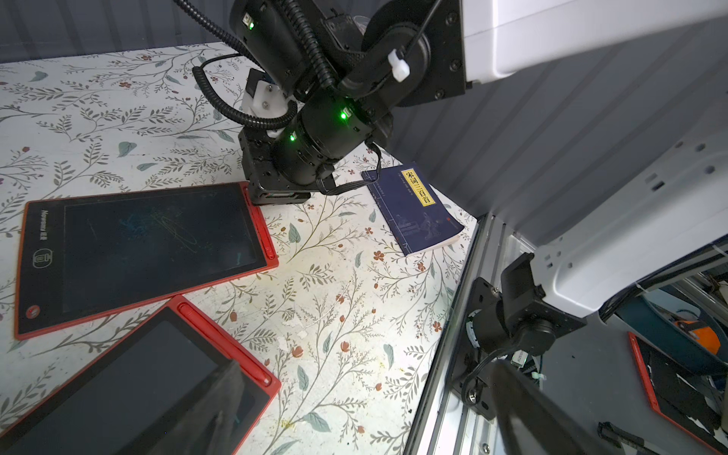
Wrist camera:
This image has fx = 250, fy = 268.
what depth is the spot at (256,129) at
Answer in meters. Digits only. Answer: 0.251
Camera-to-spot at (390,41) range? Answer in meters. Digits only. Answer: 0.143
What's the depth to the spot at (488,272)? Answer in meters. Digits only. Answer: 0.490
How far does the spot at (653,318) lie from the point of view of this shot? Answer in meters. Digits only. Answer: 0.525
